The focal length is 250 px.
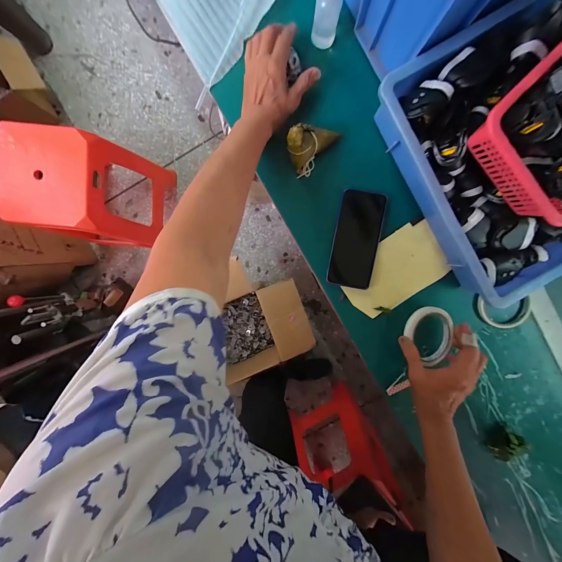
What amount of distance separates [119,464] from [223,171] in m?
0.287

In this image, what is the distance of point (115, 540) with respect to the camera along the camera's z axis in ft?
0.336

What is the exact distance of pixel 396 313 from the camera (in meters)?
0.492

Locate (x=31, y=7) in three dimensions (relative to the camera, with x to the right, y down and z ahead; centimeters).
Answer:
(-109.1, -119.6, 109.5)

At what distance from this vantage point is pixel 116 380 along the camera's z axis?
15.0 cm

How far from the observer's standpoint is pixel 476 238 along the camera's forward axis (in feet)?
1.223

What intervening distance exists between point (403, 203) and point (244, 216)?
869 mm

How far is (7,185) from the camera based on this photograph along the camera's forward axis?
0.714m

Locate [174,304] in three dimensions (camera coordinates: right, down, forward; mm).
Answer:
(-84, 18, 198)

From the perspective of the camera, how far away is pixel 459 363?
0.369 metres

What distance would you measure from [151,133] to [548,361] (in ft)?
5.034

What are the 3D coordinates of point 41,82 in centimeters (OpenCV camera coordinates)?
(-97.8, -81.3, 102.4)

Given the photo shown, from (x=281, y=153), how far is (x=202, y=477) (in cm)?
42.7

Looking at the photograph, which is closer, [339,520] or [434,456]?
[339,520]

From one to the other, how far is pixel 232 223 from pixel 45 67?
60.57 inches

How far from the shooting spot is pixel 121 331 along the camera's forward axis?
0.590 ft

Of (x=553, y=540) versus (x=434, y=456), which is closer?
(x=434, y=456)

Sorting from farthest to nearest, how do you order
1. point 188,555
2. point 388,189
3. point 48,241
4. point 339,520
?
point 48,241, point 388,189, point 339,520, point 188,555

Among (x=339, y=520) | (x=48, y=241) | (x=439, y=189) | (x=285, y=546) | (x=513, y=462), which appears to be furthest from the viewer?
(x=48, y=241)

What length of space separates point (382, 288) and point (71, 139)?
0.897m

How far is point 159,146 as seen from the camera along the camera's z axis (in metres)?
1.150

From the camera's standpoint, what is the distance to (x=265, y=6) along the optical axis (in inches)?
15.75

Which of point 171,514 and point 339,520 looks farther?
point 339,520
